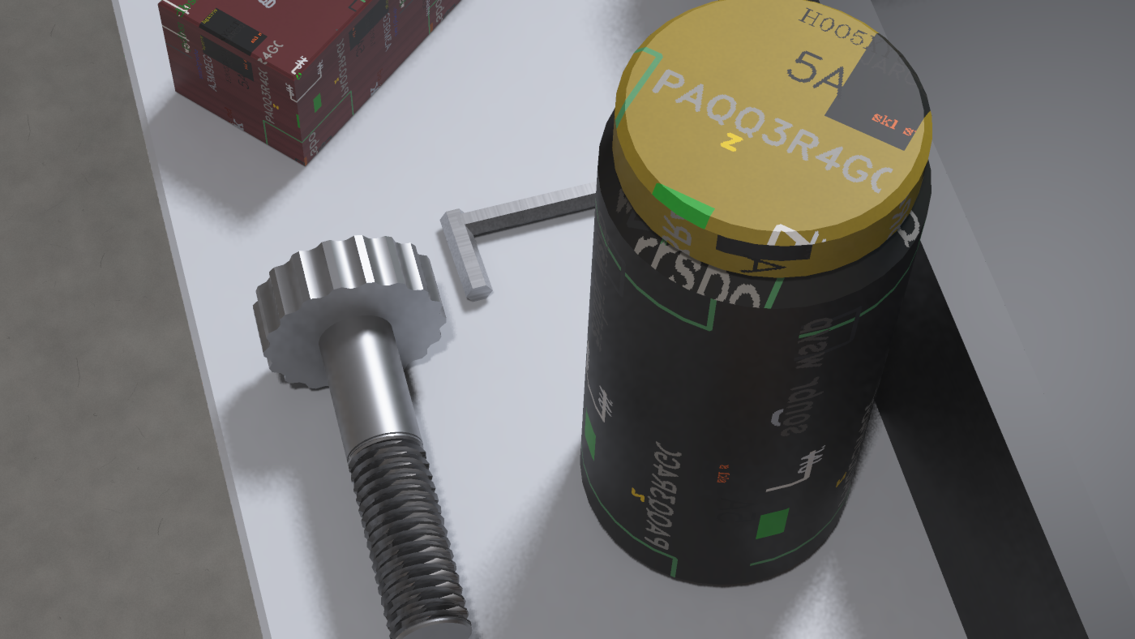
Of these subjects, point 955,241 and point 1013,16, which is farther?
point 1013,16

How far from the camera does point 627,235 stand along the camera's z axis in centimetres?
43.9

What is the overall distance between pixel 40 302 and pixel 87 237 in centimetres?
5.6

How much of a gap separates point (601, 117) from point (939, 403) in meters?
0.152

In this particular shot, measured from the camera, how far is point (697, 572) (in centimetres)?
53.3

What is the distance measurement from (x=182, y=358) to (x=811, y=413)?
92.2 cm

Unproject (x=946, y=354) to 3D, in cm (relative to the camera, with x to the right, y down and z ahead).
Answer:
(9.0, 0.8, 51.0)

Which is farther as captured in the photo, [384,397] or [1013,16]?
[1013,16]

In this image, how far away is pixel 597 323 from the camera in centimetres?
48.2

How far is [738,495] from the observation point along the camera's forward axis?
0.497 meters

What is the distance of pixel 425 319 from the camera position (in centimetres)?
55.5

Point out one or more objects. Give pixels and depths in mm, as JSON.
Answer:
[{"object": "bolt", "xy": [361, 353], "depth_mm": 539}]

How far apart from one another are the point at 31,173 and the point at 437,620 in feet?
3.248

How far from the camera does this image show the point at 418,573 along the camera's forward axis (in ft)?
1.663

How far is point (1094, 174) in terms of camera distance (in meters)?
0.614

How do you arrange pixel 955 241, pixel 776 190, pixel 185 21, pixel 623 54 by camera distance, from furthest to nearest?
pixel 623 54
pixel 185 21
pixel 955 241
pixel 776 190

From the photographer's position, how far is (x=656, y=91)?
43.5 cm

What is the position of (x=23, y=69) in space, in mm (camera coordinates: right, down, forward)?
(-373, -171, 1468)
